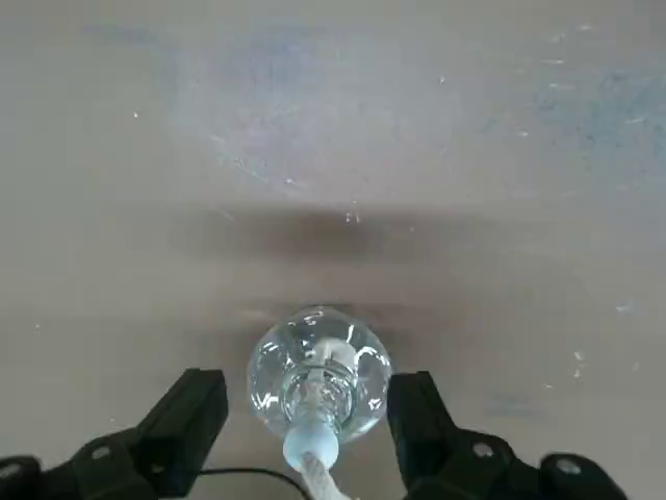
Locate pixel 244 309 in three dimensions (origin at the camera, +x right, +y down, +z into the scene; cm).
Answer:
(-5.8, 3.5, 25.3)

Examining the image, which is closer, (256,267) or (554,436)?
(256,267)

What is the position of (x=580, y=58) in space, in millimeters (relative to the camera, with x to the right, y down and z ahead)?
(138, -110, 225)

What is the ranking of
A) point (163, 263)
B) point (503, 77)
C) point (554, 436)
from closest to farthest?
point (503, 77) → point (163, 263) → point (554, 436)

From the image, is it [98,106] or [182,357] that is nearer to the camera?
[98,106]

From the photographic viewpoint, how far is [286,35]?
0.223m

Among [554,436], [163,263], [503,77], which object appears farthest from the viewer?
[554,436]

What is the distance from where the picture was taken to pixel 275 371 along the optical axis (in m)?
0.215

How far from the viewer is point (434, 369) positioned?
0.261 meters

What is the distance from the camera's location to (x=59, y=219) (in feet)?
0.794

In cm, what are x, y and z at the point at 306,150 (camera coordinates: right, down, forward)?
(-1.7, -6.1, 23.5)

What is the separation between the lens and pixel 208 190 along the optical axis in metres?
0.239

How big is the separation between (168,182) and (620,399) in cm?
32.2

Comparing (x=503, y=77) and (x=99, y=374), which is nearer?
(x=503, y=77)

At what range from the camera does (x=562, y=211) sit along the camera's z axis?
242mm

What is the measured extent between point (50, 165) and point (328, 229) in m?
0.169

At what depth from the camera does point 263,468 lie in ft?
0.903

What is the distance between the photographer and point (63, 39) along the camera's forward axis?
22.4 cm

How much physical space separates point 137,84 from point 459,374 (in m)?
0.263

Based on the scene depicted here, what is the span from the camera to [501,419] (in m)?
0.268

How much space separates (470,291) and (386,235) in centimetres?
6.4

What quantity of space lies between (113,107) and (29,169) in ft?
0.210

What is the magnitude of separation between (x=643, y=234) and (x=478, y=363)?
12.8 cm
